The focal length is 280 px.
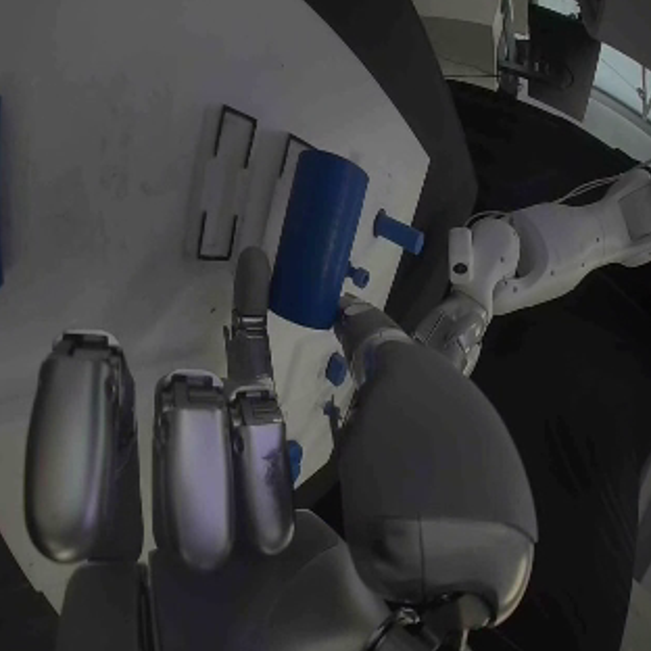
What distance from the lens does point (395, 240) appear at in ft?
0.778

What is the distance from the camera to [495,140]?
117.0 centimetres

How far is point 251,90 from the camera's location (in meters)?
0.119

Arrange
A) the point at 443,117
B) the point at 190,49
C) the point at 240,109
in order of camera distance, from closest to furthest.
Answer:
the point at 190,49 < the point at 240,109 < the point at 443,117

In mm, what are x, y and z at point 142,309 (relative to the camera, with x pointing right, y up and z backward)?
(-85, 7, -115)

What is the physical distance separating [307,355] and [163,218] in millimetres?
161

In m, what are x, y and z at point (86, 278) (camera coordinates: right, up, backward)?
(-0.096, 0.018, -0.088)

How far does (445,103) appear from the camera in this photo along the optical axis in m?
0.307

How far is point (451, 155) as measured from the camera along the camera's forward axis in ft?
1.249

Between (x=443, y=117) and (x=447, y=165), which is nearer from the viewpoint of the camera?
(x=443, y=117)

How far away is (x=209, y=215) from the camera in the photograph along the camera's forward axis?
0.118 metres

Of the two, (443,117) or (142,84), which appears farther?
(443,117)

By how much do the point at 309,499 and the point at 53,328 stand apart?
0.446 meters

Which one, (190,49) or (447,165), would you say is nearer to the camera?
(190,49)

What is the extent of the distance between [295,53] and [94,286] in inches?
5.47

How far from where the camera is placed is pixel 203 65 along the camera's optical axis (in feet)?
0.316

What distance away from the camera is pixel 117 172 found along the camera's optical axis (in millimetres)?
86

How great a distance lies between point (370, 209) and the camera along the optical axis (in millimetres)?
236

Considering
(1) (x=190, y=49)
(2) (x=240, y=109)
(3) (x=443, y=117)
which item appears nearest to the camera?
(1) (x=190, y=49)

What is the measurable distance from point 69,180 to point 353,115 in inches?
6.93

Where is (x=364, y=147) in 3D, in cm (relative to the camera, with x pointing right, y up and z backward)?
(3.2, 11.0, -20.3)

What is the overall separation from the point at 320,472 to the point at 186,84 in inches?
17.07

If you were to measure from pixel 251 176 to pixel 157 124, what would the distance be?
48 millimetres
